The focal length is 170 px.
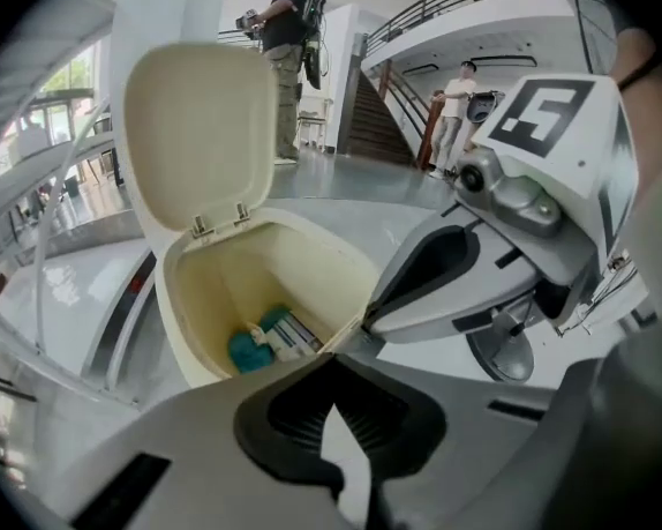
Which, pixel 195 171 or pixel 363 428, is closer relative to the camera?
pixel 363 428

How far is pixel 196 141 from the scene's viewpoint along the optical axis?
16.9 centimetres

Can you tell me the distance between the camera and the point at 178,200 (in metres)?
0.19

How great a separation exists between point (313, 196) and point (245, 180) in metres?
0.44

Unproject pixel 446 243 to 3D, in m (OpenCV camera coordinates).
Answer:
(0.085, -0.017, 0.113)

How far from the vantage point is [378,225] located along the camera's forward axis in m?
0.67

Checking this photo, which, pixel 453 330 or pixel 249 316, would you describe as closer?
pixel 453 330

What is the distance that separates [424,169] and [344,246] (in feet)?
10.39

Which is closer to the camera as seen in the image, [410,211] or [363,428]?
[363,428]

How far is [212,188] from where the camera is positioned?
21.7 centimetres

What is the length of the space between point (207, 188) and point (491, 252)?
0.32m

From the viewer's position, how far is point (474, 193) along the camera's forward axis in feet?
0.29

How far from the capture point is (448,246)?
0.370 feet

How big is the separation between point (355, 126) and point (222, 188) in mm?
3033

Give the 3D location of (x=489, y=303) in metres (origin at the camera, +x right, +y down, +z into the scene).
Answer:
(0.077, 0.018, 0.066)

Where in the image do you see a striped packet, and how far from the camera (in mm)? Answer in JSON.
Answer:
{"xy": [295, 333], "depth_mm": 402}

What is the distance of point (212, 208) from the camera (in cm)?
22.7

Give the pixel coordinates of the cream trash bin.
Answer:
[179, 326]

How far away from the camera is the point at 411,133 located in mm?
2663
